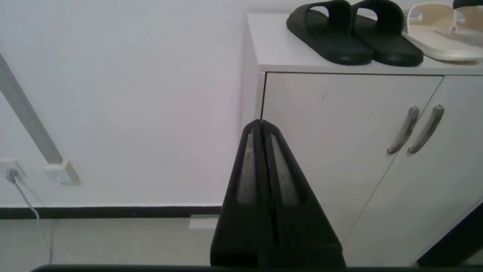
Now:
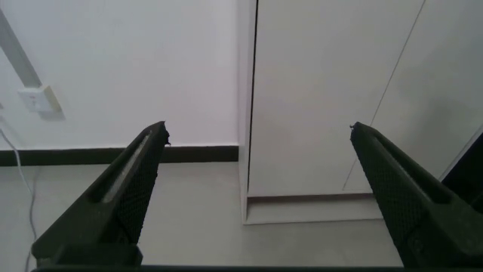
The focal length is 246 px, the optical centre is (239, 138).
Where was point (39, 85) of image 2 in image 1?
[61, 161]
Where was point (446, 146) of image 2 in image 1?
[407, 241]
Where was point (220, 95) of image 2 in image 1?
[221, 171]
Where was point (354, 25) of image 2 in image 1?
[333, 185]
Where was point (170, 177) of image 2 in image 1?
[174, 232]
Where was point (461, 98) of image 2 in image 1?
[418, 217]
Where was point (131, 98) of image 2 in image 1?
[142, 172]
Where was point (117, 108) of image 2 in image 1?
[129, 179]
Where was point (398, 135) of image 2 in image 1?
[368, 237]
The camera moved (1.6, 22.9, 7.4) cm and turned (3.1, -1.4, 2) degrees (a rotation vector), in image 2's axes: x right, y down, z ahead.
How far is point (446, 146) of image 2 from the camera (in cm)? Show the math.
Match in image 1: (407, 241)
Lens distortion: too large to triangulate
Depth by eye ≈ 44.0 cm
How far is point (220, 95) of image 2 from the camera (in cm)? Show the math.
Match in image 1: (221, 171)
Lens distortion: small
Without the rotation = (221, 171) rotated by (-3.1, 1.4, -2) degrees = (228, 185)
Parallax in y = 185 − 95 = 90 px
Pixels from centre = 185 − 138 = 47 px
Depth = (focal length × move down − pixels from centre × move ahead) / parallax = (246 × 22.9 − 47 × 7.4) / 90 = (5633.4 − 347.8) / 90 = 5285.6 / 90 = 58.7 cm
